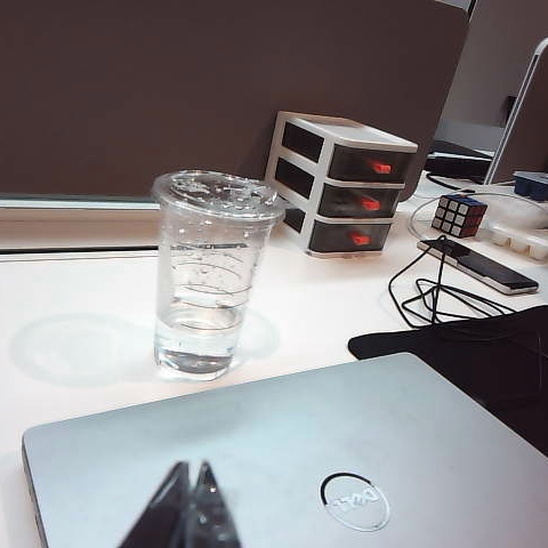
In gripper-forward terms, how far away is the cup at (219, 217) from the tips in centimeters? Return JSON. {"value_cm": 24.5}
